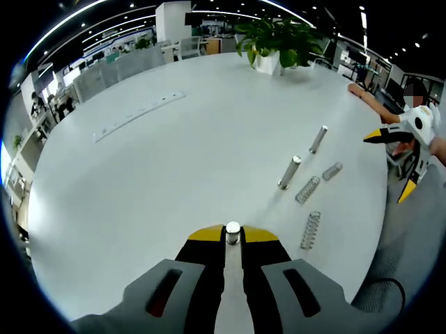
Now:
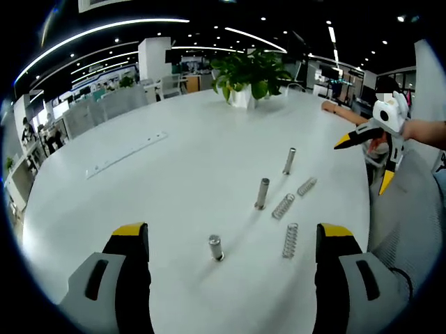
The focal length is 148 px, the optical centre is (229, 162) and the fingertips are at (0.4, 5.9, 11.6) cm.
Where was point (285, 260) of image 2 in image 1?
[303, 252]
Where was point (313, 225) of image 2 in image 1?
[334, 216]
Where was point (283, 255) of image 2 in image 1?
[301, 246]
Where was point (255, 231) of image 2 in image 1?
[276, 214]
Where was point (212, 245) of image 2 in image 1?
[230, 234]
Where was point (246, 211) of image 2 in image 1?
[268, 190]
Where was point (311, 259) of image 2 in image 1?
[326, 255]
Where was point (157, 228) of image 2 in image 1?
[168, 201]
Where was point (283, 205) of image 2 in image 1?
[308, 189]
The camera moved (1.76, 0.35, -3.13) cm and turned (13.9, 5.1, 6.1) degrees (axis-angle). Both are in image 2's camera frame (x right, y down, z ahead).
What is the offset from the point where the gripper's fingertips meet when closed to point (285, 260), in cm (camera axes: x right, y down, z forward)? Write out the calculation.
Same point in image 1: (303, 252)
Lens distortion: too large to triangulate
Estimated depth: about 15.1 cm
Right of the camera: about 7.4 cm
Down from the camera: about 12.9 cm
Offset = (right, down, depth) - fingertips = (7.4, 12.9, 15.1) - (0.4, 5.9, 11.6) = (7.0, 7.0, 3.5) cm
Between the fingers? no
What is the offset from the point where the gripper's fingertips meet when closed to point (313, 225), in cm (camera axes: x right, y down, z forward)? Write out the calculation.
Same point in image 1: (334, 216)
Lens distortion: too large to triangulate
Estimated depth: about 19.1 cm
Right of the camera: about 13.4 cm
Down from the camera: about 9.9 cm
Offset = (right, down, depth) - fingertips = (13.4, 9.9, 19.1) - (0.4, 5.9, 11.6) = (13.0, 4.0, 7.5) cm
Between the fingers? no
